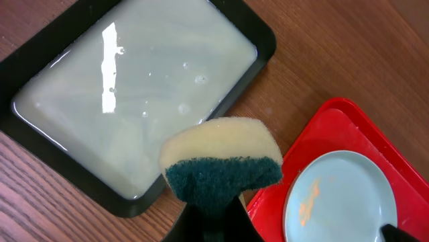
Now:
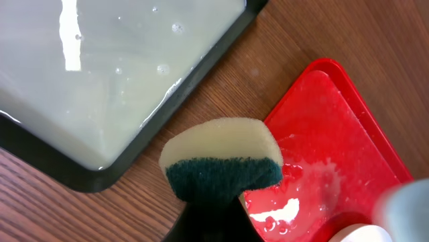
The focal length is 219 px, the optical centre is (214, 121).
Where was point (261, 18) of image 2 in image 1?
[271, 64]
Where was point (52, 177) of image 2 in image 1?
[97, 202]
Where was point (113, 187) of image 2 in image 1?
[144, 215]
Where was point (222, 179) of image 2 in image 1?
moved
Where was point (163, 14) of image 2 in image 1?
[188, 68]
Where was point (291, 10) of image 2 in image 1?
[299, 56]
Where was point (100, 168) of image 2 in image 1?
[134, 197]
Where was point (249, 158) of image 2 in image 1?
moved
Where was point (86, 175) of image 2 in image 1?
[124, 203]
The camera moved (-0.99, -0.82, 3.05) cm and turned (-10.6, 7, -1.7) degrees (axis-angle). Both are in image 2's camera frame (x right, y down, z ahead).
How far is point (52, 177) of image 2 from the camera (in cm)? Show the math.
In image 1: (97, 202)
Lens distortion: small
With the camera's turn undone = (97, 202) rotated by (10.6, -7, 1.7) degrees = (65, 159)
Shift in y = 159 - 177 = -18 px
Pixels from centre = 159 - 121 = 38 px
Depth = (focal length * move down - pixels from centre * move ahead) / shift = (219 * (-0.82) - 38 * 3.05) / (-18) = (-179.58 - 115.9) / (-18) = -295.48 / (-18) = 16.4 cm
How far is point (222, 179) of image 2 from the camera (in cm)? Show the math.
In image 1: it moved, so can't triangulate
Depth: about 7.6 cm
